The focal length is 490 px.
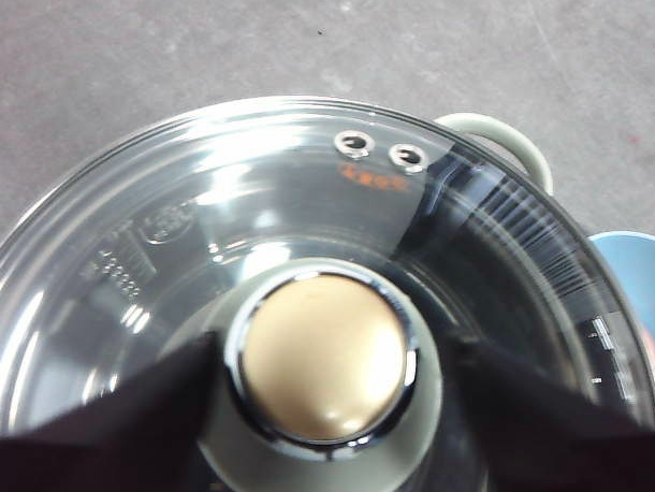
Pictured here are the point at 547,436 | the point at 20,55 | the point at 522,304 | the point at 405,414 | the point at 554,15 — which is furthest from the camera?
the point at 554,15

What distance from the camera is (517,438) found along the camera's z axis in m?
0.093

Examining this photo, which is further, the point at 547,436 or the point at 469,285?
the point at 469,285

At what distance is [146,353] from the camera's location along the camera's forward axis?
0.664 feet

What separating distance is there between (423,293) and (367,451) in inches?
4.28

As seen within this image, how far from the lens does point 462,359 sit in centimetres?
11.6

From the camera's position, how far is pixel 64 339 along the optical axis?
184 millimetres

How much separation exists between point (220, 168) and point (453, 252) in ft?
0.342

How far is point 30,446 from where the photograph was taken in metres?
0.062

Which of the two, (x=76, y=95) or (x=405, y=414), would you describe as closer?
(x=405, y=414)

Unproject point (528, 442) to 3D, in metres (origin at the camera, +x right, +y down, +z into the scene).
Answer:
(0.037, 0.036, 0.089)

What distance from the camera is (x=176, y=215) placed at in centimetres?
19.8

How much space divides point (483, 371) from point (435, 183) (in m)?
0.114

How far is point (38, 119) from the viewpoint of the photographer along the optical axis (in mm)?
361

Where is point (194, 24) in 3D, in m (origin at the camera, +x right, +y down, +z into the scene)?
(-0.111, -0.186, 0.410)

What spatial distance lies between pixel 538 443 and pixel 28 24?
18.66 inches

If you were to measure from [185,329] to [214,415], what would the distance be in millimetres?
85

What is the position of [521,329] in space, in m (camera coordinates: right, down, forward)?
(0.078, 0.033, 0.195)

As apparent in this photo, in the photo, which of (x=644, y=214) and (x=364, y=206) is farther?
(x=644, y=214)

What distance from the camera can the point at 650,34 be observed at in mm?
441

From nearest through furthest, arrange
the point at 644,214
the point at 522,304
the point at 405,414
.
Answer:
the point at 405,414 < the point at 522,304 < the point at 644,214

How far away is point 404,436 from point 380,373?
2.1 centimetres

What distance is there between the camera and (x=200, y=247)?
206 millimetres
